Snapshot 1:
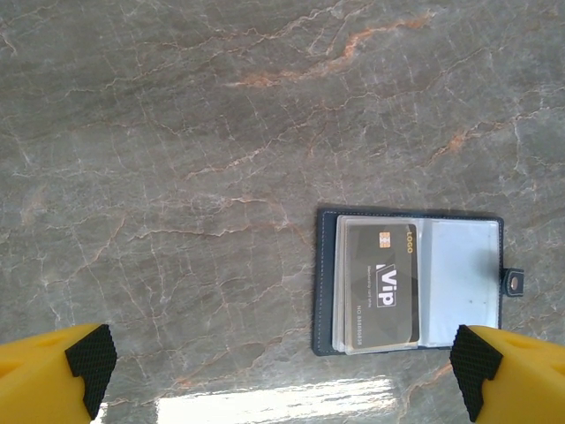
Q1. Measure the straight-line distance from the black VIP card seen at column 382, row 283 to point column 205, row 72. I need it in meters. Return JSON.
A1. {"answer_m": 0.191}

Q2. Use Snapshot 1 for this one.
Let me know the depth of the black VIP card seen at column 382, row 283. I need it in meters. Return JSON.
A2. {"answer_m": 0.247}

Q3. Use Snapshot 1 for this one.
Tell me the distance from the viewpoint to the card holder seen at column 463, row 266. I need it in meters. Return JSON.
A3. {"answer_m": 0.264}

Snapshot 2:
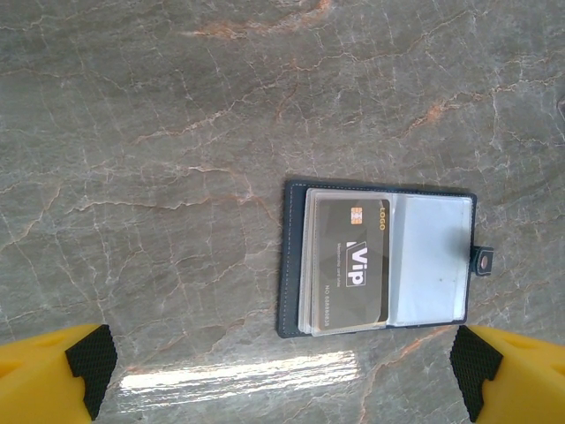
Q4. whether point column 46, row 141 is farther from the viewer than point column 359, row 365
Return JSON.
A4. {"answer": false}

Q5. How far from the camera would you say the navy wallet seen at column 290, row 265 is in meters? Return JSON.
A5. {"answer_m": 0.225}

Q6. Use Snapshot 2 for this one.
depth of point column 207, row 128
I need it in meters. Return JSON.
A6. {"answer_m": 0.209}

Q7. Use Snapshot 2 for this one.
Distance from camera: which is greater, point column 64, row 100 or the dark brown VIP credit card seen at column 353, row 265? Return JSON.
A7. {"answer": "dark brown VIP credit card seen at column 353, row 265"}

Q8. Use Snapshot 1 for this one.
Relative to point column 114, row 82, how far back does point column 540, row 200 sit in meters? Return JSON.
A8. {"answer_m": 0.076}

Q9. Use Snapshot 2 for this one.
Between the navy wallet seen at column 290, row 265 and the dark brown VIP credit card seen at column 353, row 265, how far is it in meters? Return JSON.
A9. {"answer_m": 0.043}

